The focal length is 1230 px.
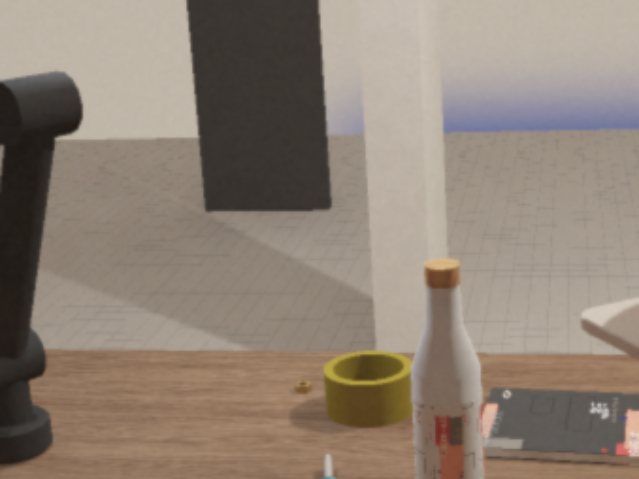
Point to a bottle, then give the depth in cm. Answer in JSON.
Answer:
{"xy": [447, 408], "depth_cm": 103.7}

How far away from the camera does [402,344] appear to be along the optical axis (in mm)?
2798

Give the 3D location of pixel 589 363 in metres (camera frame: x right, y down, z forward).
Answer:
(0.309, 0.142, 1.403)

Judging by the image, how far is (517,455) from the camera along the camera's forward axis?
1.185 meters

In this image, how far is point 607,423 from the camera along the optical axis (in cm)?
122.2

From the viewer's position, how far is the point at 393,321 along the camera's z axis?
109.70 inches

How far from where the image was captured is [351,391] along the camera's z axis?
4.164ft

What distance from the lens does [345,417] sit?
128.2cm

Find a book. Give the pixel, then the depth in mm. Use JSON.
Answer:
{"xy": [592, 427], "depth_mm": 1217}

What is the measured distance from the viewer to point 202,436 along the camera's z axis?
128.5cm

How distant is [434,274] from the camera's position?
3.355 ft
